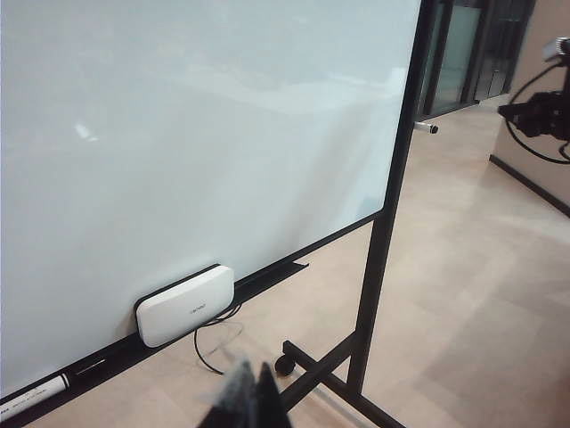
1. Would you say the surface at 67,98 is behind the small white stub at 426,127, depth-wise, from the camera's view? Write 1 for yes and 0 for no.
0
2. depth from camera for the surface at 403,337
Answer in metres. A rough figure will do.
1.48 m
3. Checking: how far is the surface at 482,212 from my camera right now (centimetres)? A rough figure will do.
251 cm
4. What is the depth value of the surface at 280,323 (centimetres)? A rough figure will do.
151 cm
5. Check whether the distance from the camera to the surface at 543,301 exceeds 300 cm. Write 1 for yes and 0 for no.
0
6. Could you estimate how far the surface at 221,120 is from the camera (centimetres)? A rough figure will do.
46 cm
